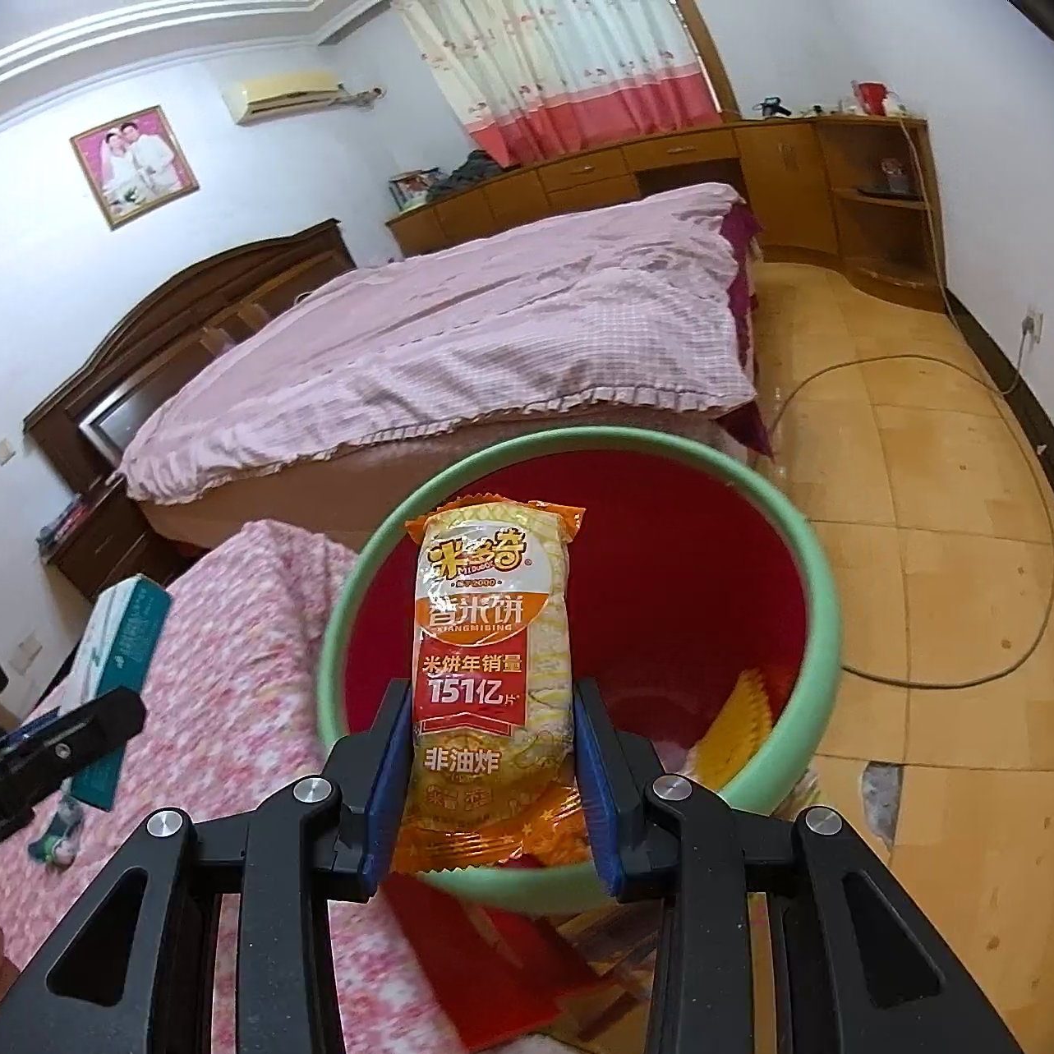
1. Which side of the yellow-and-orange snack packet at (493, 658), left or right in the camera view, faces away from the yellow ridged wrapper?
left
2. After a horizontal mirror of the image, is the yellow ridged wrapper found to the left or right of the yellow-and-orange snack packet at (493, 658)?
left
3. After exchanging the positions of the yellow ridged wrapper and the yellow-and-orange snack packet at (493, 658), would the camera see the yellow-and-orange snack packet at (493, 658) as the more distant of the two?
yes
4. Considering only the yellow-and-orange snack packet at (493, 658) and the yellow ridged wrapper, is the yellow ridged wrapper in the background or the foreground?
the background
